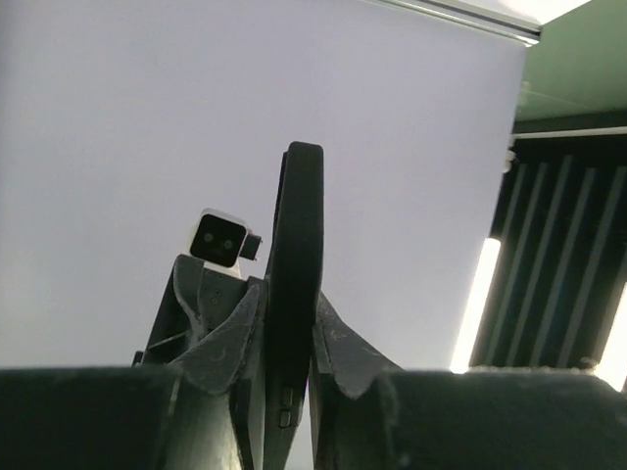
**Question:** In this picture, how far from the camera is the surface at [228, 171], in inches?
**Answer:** Its depth is about 30.3 in.

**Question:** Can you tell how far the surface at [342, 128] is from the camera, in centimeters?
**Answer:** Roughly 80.1 cm from the viewpoint.

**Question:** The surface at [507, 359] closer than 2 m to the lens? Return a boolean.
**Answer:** False

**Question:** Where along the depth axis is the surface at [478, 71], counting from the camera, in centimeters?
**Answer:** I'd estimate 84.0 cm.

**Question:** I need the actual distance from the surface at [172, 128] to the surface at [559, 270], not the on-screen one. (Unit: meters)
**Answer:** My estimate is 2.022 m.

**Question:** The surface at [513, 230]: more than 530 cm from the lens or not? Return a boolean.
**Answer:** False

